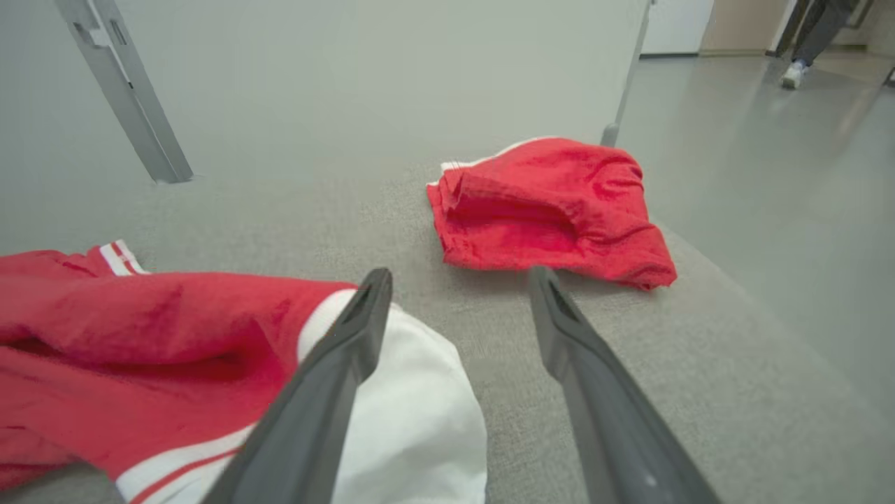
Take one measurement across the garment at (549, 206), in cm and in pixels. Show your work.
Physical size: about 17.4 cm
Opposite edges: (427, 192), (648, 219)
Size in pixels = sqrt((648 - 427)^2 + (219 - 192)^2) = 223 px
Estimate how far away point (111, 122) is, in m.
0.566
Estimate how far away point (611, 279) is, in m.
0.219
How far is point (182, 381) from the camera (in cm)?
15.4
